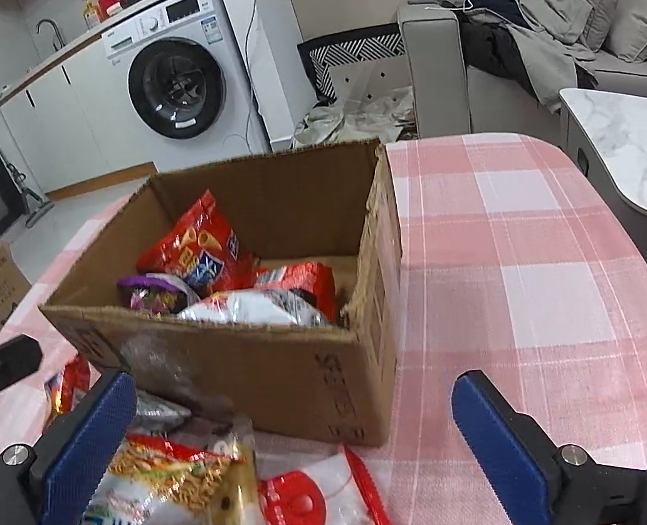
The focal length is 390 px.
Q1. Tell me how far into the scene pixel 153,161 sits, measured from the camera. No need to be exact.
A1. Seen from the camera, pixel 153,161 lies at a depth of 1.93 meters.

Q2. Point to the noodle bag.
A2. 145,510

